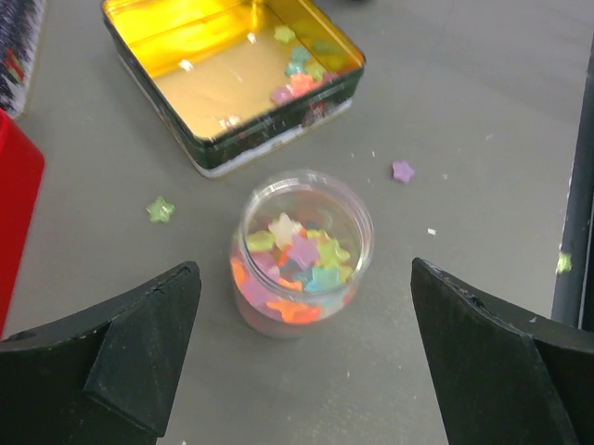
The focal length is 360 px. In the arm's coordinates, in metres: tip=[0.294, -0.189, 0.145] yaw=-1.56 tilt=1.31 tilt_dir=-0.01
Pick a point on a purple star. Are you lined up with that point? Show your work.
Purple star: pixel (303, 252)
Where the gripper would land, going straight down: (295, 298)
Gap right in the picture: about 0.005 m
Gap up in the picture: about 0.031 m
Picture right, in the arm's axes = (cos(yaw), sin(yaw)) = (cos(-1.56), sin(-1.56)) = (0.011, -1.000)
Picture up, in the arm's axes = (-sin(yaw), cos(yaw)) = (1.000, 0.011)
Move = gap right * picture right + gap up * picture up = 0.005 * (0.011, -1.000) + 0.031 * (1.000, 0.011) = (0.031, -0.005) m
Target = tip + move = (0.294, -0.189) + (0.031, -0.005) = (0.325, -0.194) m
Length of the move = sqrt(0.031^2 + (-0.005)^2) = 0.031 m
Lined up (within 0.02 m)? 0.031 >= 0.02, so no
